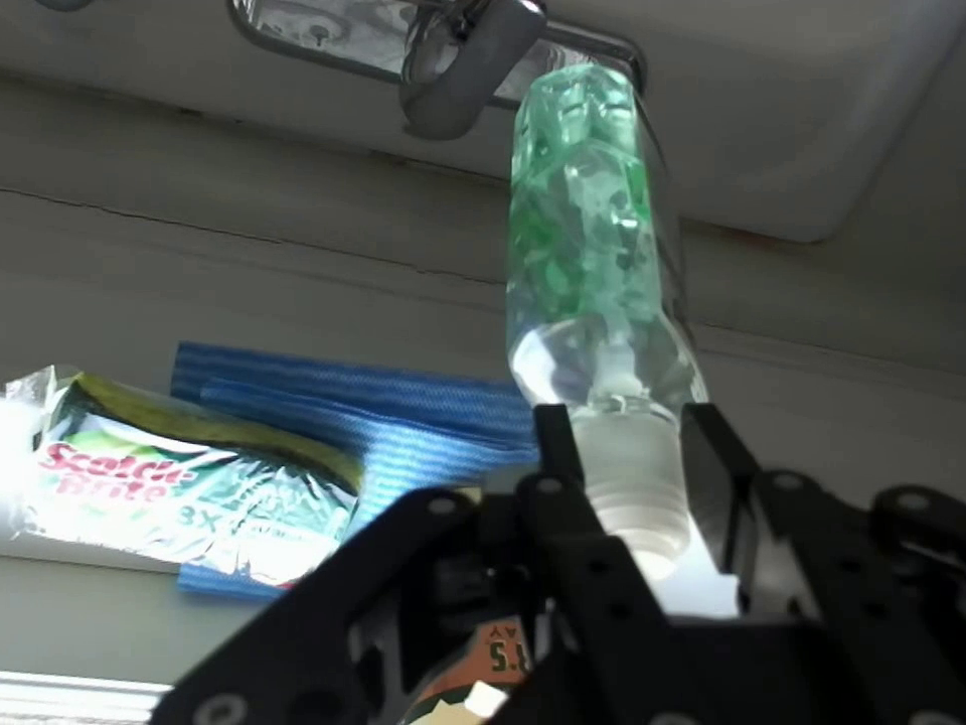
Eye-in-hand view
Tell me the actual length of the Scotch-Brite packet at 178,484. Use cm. 12cm.
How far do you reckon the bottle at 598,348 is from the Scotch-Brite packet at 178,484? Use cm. 19cm.
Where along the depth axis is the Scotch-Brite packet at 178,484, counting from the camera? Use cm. 29cm.
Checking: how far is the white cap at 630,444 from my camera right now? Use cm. 17cm.
